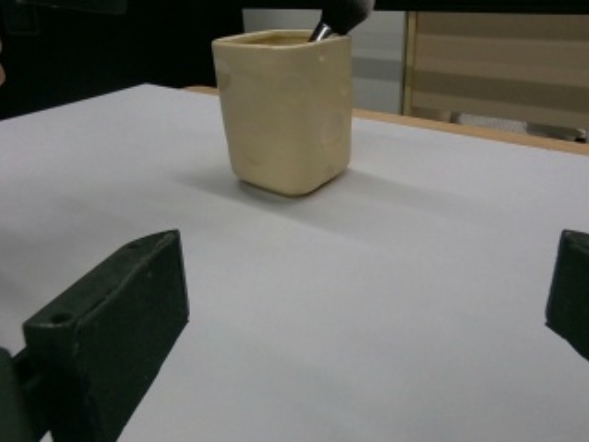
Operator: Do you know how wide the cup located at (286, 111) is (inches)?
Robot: 3.8
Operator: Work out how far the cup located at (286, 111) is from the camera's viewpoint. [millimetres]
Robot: 266
